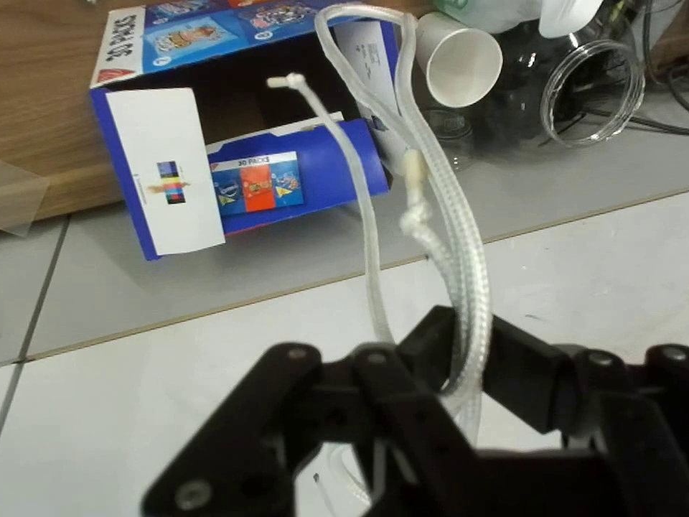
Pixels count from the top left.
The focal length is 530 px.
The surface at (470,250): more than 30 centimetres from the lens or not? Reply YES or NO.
NO.

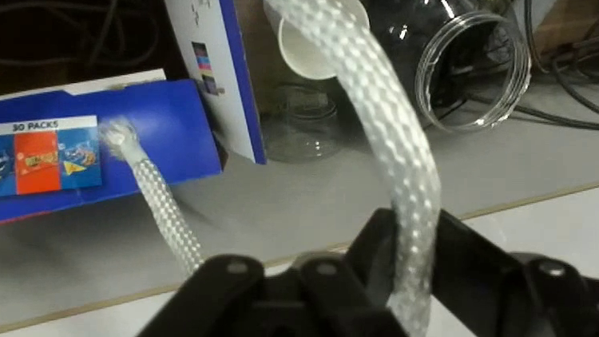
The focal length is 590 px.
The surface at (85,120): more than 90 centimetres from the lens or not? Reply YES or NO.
NO.

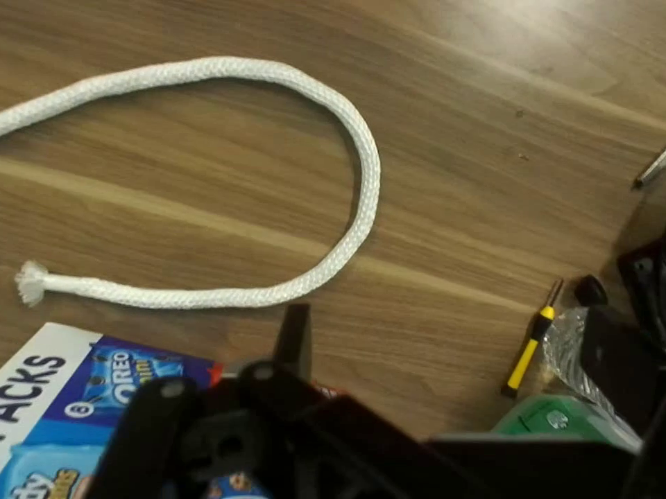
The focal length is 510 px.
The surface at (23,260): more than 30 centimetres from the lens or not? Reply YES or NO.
YES.

